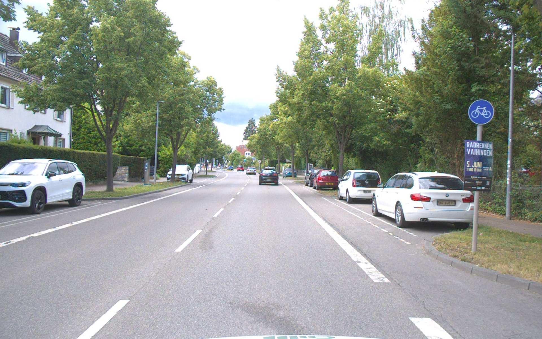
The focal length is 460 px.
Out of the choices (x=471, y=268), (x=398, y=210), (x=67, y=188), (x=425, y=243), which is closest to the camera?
(x=471, y=268)

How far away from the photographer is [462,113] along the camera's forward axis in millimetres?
17734

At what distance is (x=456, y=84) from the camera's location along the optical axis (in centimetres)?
1565

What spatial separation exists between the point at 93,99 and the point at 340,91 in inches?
478

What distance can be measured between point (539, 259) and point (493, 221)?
21.2 feet

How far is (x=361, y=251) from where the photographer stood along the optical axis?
28.3 feet

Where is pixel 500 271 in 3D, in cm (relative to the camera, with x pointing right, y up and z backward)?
(320, -142, -647)

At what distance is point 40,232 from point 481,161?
14300 mm

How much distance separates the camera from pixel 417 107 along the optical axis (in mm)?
19118

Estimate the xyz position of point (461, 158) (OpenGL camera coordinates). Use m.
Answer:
(7.46, 0.31, -18.33)

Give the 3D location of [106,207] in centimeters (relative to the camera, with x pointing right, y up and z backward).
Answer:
(-635, -145, -1715)

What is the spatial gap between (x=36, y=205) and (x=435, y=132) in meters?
15.8

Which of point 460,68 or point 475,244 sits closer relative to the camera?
point 475,244

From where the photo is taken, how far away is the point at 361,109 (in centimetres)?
2464

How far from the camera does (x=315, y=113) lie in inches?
1030

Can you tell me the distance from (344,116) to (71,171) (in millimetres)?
16000

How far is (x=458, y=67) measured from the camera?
1597 cm

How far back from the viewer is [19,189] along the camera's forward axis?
13.5 meters

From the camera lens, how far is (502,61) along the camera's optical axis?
1542 centimetres

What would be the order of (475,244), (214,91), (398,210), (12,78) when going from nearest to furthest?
(475,244), (398,210), (12,78), (214,91)

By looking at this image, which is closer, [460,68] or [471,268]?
[471,268]

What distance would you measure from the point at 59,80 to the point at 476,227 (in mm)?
18773
